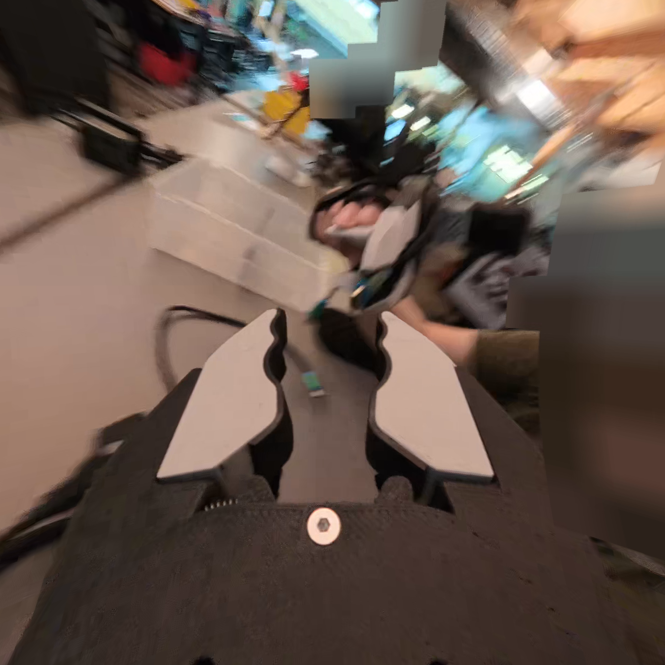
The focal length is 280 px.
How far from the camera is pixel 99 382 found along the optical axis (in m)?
0.274

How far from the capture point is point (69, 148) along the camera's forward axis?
501 millimetres

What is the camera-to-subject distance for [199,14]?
3.413 meters

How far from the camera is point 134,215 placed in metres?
0.467

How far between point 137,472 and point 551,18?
6.859 metres

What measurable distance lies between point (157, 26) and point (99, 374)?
487.6cm

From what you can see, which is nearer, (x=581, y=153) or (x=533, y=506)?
(x=533, y=506)

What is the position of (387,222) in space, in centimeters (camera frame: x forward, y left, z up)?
(18.1, -3.5, 7.2)

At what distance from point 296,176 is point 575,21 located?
5729mm

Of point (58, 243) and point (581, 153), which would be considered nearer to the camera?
point (58, 243)

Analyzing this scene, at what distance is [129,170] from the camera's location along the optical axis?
0.539 metres

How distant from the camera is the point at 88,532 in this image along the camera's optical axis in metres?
0.053

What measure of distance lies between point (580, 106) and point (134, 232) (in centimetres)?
655.9

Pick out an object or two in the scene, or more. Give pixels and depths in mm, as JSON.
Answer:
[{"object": "loose green HDMI plug", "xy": [313, 383], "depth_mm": 379}]

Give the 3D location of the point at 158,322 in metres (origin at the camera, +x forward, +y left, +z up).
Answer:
(0.352, 0.220, 0.012)

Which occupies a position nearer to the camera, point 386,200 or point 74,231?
point 386,200

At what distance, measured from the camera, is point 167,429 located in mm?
72

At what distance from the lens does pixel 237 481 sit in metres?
0.065
